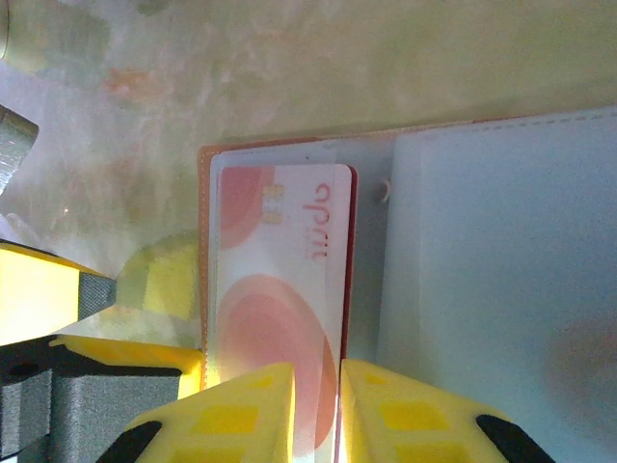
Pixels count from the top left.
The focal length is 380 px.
Input: At what distance from the camera does the point at column 320, row 130 appear?
Output: 11.3 centimetres
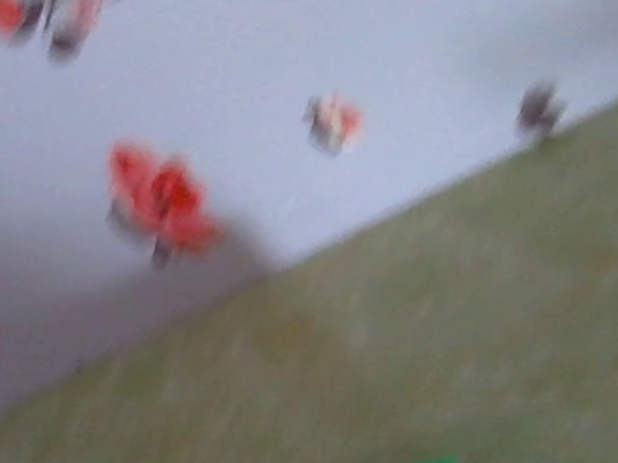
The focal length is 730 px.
Input: At what distance from the camera does the point at column 400, row 417 appear?
Output: 44.9 centimetres
